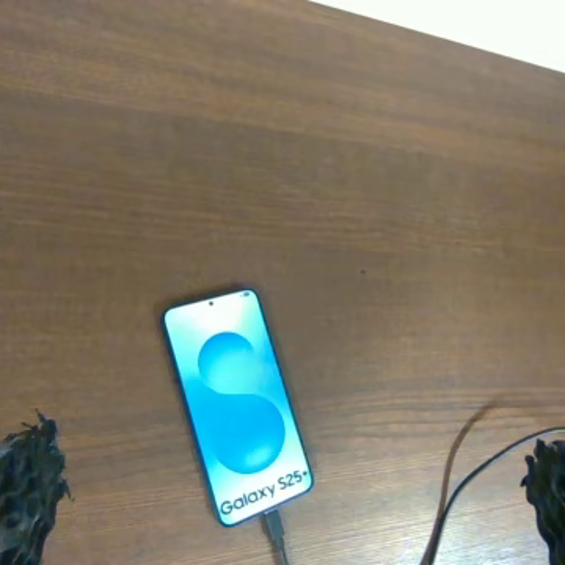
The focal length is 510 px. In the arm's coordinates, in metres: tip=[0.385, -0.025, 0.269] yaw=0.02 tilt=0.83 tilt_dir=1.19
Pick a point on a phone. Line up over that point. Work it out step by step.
Phone: pixel (247, 433)
Where the gripper would land: (138, 441)
Offset right in the image: about 0.074 m
Offset up in the image: about 0.007 m
Image right, in the arm's axes = (cos(yaw), sin(yaw)) = (cos(0.02), sin(0.02)) = (1.000, 0.020)
Image up, in the arm's axes = (-sin(yaw), cos(yaw)) = (-0.020, 1.000)
Move = offset right * image right + offset up * image up = 0.074 * (1.000, 0.020) + 0.007 * (-0.020, 1.000) = (0.074, 0.008) m
Goal = tip + move = (0.385, -0.025) + (0.074, 0.008) = (0.459, -0.017) m
Distance to move = sqrt(0.074^2 + 0.008^2) = 0.074 m
Lined up before the move (within 0.02 m)? 0.074 >= 0.02, so no
